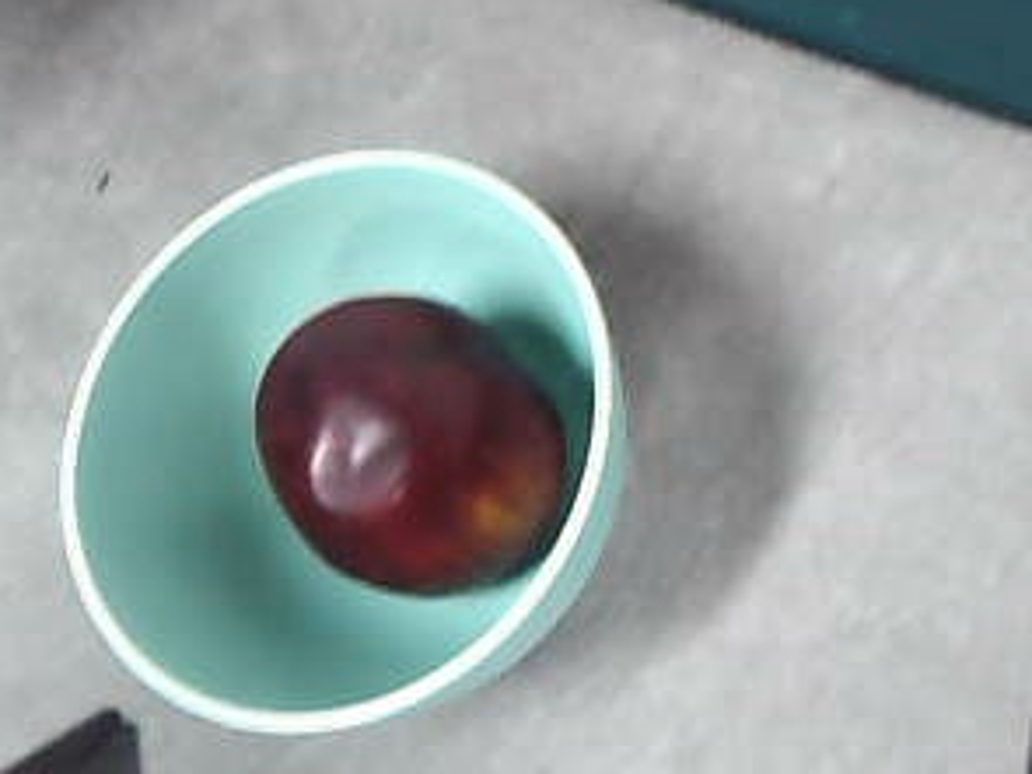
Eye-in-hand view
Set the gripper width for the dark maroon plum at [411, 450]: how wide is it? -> 6.1 cm
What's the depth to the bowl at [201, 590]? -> 32.7 cm
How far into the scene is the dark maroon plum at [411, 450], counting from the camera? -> 30.2 cm
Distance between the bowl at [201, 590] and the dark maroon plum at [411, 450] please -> 6.1 cm
